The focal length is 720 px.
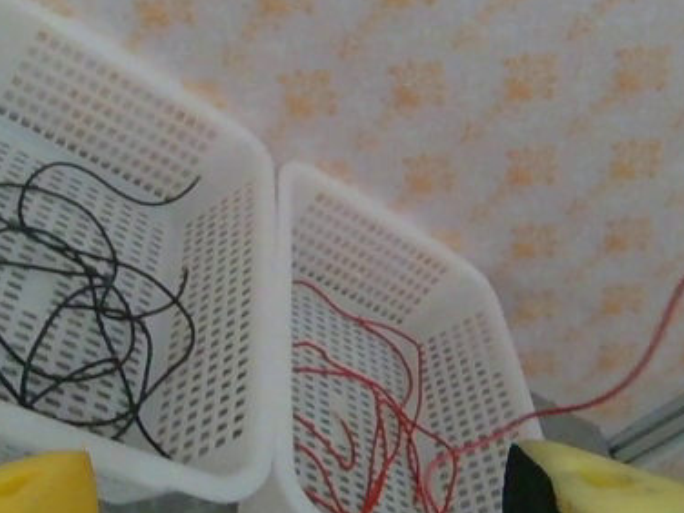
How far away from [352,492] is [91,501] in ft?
1.65

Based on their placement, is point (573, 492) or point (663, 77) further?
point (663, 77)

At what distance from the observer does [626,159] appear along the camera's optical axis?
26.49 inches

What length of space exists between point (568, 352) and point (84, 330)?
57.1 centimetres

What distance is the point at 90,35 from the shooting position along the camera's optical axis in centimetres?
54.7

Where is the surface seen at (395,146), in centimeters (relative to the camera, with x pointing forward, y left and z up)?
(64.7, -4.8, 10.0)

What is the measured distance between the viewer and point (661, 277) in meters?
0.78

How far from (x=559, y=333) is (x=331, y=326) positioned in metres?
0.29

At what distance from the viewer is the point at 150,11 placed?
0.54 m

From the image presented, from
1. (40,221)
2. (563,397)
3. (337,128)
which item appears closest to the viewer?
(40,221)

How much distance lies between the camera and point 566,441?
0.86m

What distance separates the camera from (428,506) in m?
0.61

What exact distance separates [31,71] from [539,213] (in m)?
0.48

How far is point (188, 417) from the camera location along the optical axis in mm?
457

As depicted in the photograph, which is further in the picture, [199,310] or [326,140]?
[326,140]

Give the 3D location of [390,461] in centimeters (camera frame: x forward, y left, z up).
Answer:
(61.4, -3.9, -17.1)

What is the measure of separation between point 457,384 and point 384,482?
132 millimetres

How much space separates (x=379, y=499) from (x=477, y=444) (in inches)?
4.04

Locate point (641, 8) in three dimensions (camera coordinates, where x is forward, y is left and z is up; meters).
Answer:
(0.575, -0.238, 0.198)

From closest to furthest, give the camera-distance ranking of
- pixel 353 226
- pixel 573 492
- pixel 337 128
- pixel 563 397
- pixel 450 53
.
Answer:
pixel 573 492
pixel 450 53
pixel 337 128
pixel 353 226
pixel 563 397

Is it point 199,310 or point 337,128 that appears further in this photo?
point 337,128

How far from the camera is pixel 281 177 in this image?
1.987 feet

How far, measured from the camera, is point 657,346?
854 millimetres
